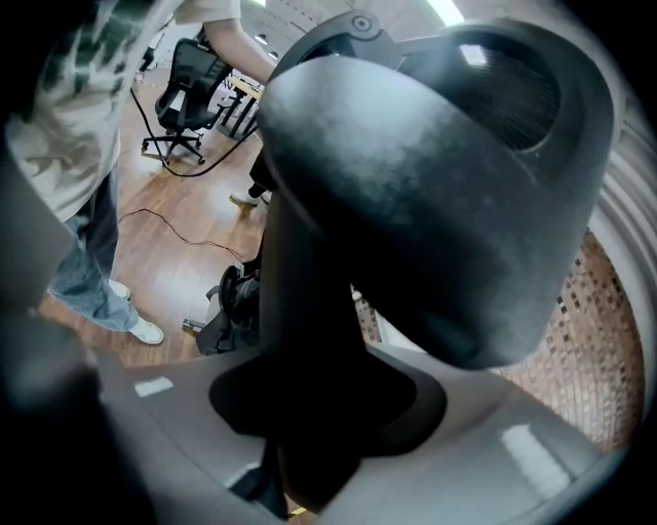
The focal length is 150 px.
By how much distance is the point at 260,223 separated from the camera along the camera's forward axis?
143.7 centimetres

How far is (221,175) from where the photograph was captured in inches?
52.53

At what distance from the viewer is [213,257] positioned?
95.1cm

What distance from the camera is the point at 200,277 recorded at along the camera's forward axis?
0.832 metres

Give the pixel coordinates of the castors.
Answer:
[222,307]

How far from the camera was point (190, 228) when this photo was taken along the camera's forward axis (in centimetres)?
90.3

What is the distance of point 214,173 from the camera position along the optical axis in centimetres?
127.0

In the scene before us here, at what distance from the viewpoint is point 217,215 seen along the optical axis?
111.4 cm

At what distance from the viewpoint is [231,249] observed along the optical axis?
1088 mm
